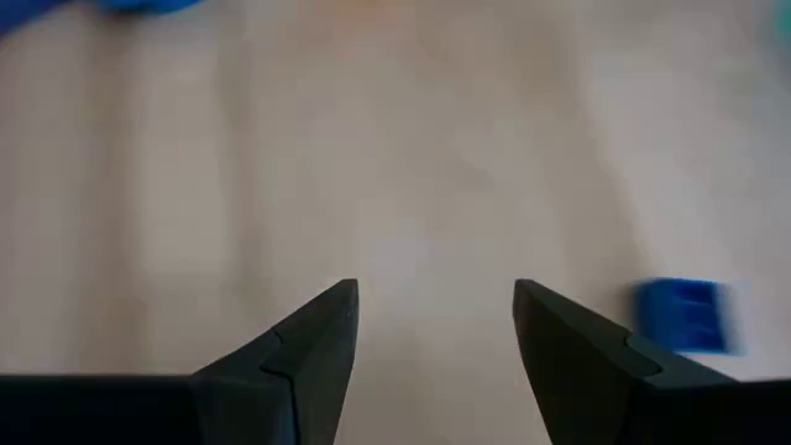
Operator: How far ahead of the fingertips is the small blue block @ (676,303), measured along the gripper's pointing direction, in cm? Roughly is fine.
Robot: Roughly 6 centimeters ahead of the tips.
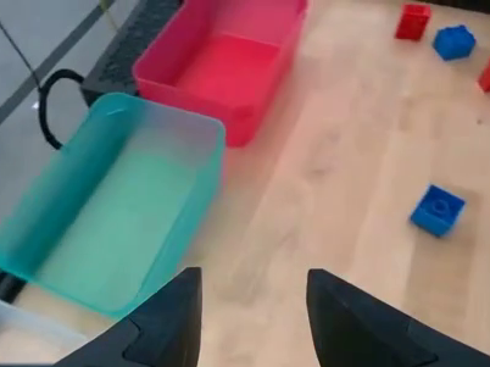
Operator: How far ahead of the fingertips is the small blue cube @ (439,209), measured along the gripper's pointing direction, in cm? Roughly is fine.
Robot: Roughly 23 centimeters ahead of the tips.
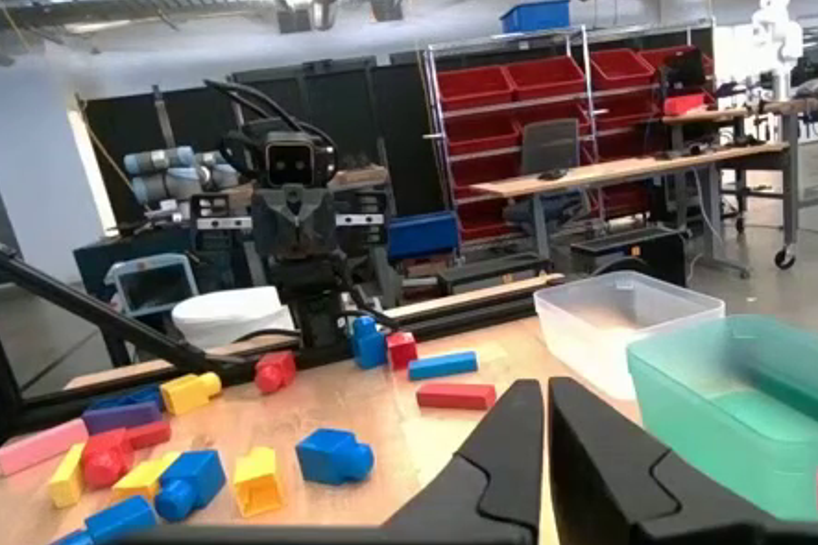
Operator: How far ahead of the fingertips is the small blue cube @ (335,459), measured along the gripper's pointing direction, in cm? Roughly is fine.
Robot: Roughly 29 centimeters ahead of the tips.
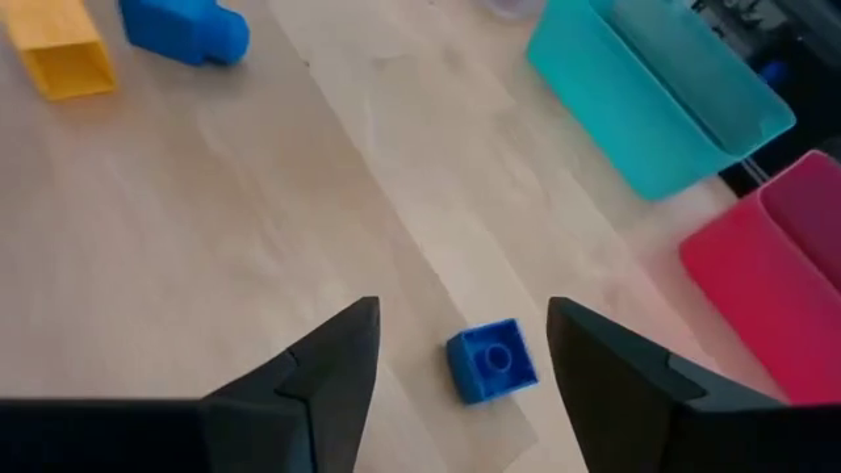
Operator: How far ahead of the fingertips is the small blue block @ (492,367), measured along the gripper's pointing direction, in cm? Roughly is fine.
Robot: Roughly 7 centimeters ahead of the tips.
